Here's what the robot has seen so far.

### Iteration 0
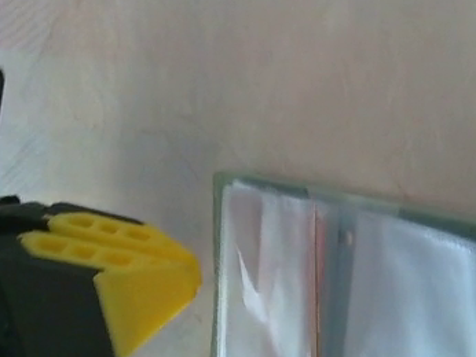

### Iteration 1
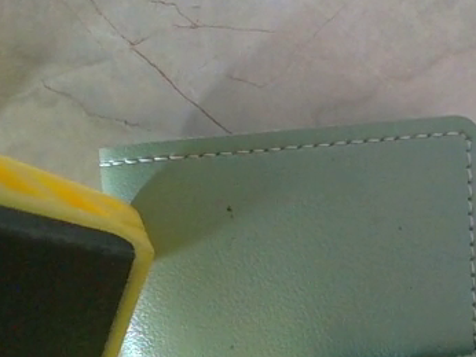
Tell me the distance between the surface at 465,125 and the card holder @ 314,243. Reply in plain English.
From the surface at 465,125 to the card holder @ 314,243 it is 3.6 centimeters.
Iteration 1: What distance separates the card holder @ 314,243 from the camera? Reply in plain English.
The estimated depth of the card holder @ 314,243 from the camera is 10.0 centimeters.
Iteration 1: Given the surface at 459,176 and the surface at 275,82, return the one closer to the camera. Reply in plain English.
Between the surface at 459,176 and the surface at 275,82, the one that comes first in depth is the surface at 459,176.
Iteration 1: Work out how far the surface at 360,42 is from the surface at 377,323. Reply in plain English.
The real-world distance between the surface at 360,42 and the surface at 377,323 is approximately 5.9 centimeters.
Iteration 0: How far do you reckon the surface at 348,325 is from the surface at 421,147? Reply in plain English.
As the crow flies, the surface at 348,325 to the surface at 421,147 is 6.8 centimeters.
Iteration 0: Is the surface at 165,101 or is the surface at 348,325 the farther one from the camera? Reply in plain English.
Given the surface at 165,101 and the surface at 348,325, the farther one from the lens is the surface at 165,101.
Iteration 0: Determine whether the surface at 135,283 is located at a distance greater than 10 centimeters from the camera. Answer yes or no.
Yes.
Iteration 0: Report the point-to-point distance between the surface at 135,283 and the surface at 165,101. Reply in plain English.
The direct distance between the surface at 135,283 and the surface at 165,101 works out to 12.9 centimeters.
